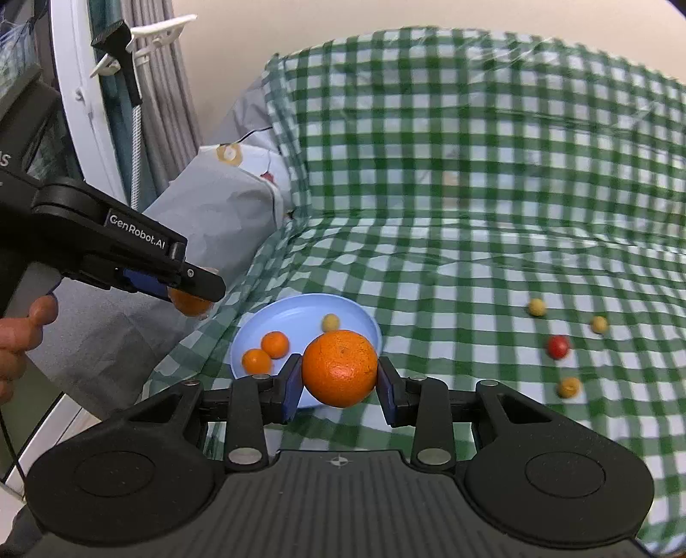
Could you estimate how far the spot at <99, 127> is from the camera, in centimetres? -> It's 74.1 centimetres away.
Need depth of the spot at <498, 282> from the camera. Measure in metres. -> 0.474 metres from the camera.
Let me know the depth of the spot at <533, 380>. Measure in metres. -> 0.329 metres from the camera.
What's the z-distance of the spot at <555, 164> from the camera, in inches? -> Somewhere near 20.5 inches.
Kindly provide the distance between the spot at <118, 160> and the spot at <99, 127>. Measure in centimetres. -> Approximately 16.0 centimetres.
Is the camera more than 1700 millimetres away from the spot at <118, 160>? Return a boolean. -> False
